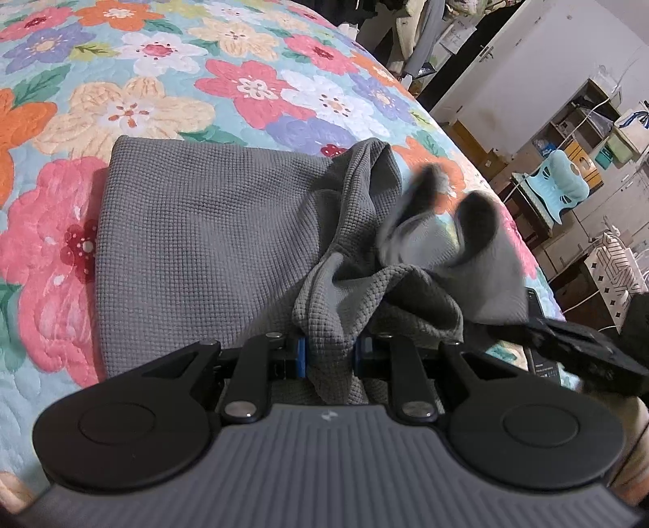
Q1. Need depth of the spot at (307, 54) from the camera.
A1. about 47.0 cm

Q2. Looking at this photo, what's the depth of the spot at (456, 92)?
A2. about 234.4 cm

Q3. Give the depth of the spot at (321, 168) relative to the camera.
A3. about 24.8 cm

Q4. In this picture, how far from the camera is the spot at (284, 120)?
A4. about 31.4 cm

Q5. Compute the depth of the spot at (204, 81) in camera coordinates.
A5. about 28.6 cm

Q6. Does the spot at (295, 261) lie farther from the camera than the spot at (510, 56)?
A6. no

